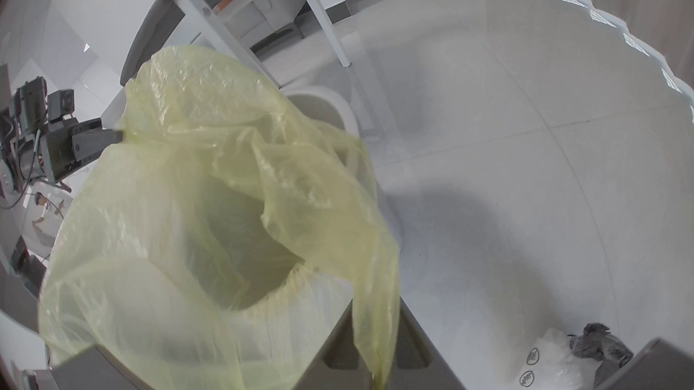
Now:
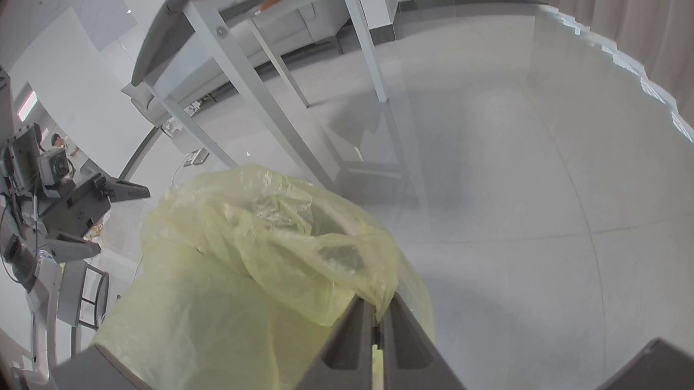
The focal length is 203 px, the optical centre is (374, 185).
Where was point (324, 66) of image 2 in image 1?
[289, 51]
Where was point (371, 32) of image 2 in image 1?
[327, 11]
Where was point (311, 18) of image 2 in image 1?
[267, 9]
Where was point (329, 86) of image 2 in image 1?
[297, 66]
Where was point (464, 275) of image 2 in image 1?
[438, 178]
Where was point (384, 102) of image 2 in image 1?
[347, 66]
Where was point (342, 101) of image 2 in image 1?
[310, 75]
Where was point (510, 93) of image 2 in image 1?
[459, 37]
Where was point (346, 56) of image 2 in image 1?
[307, 39]
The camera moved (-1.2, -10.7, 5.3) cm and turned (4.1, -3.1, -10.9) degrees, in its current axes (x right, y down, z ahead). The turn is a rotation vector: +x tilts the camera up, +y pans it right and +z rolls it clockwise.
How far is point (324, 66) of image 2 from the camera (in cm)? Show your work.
In image 1: (289, 51)
Lens distortion: too large to triangulate
Estimated depth ≈ 97.2 cm
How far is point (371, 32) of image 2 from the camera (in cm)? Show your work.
In image 1: (327, 11)
Lens distortion: too large to triangulate
Estimated depth ≈ 90.9 cm
